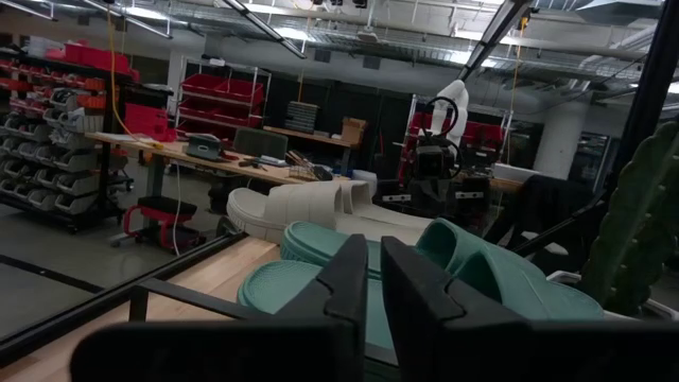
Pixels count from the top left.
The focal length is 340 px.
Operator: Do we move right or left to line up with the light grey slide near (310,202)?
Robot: left
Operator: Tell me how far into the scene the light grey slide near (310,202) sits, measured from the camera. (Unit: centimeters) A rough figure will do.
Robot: 35
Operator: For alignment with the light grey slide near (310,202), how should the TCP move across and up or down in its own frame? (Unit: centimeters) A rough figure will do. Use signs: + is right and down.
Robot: -4, 7
